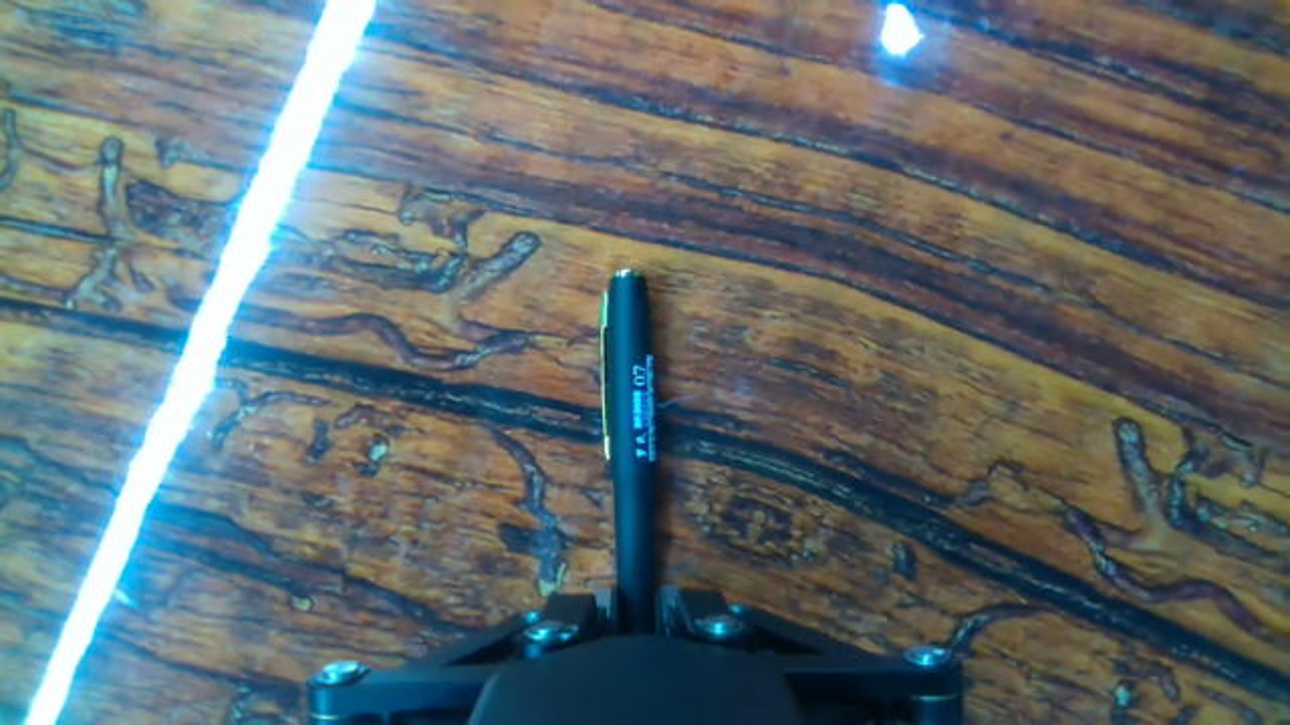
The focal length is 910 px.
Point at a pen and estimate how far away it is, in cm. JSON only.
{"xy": [625, 309], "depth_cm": 25.6}
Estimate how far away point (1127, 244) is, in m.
0.26
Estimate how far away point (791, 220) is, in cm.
26.4
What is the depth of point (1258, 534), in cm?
25.7
